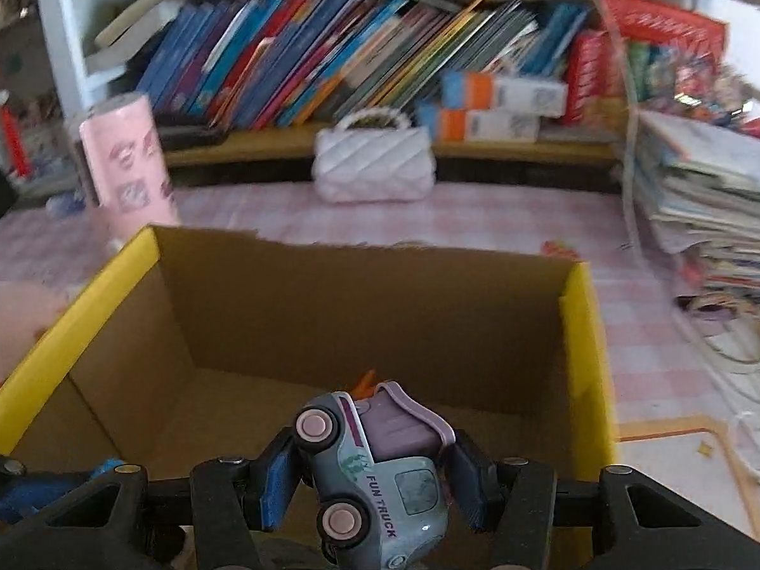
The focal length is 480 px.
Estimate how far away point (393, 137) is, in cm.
47.8
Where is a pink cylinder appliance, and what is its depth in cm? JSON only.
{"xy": [128, 166], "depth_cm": 34.6}
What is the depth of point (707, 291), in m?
0.354
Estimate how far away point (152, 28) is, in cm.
45.2
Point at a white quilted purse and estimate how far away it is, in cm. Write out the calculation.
Location: (372, 160)
Opposite edges: (315, 156), (433, 153)
Size in pixels = sqrt((433 - 315)**2 + (156 - 153)**2) = 118 px
True size ~ 12.2 cm
Distance from the camera = focal length * true size / size in pixels = 480 * 12.2 / 118 = 49.6 cm
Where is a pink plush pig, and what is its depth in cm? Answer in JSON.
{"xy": [4, 318], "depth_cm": 28.2}
